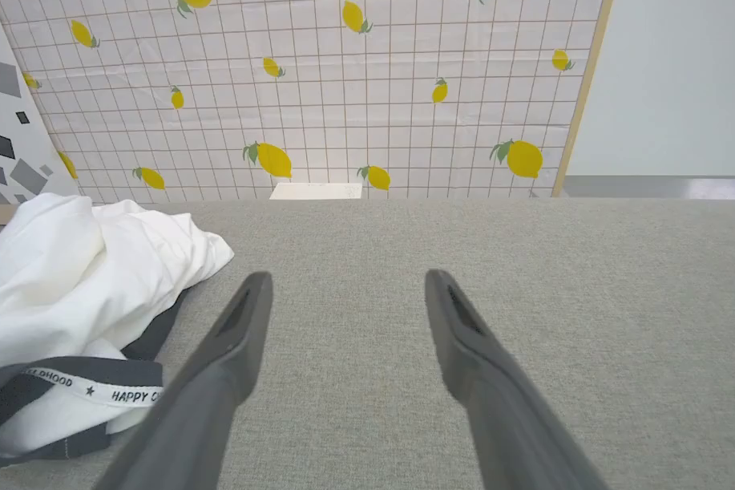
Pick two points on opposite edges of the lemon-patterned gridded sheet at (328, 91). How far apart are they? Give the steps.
Actual span ≈ 124.6 cm
Edge pixels: (33, 91), (578, 91)
Span in pixels = 578 − 33 = 545 px
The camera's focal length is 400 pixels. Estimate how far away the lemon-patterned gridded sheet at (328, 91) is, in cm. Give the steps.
Distance from the camera = focal length × actual span / span in pixels = 400 × 124.6 / 545 = 91.4 cm
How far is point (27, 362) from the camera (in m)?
0.198
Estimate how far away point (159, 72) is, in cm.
89.0
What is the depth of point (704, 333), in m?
0.261
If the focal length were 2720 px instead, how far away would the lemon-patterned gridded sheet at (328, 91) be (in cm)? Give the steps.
Distance from the camera = focal length × actual span / span in pixels = 2720 × 124.6 / 545 = 621.9 cm
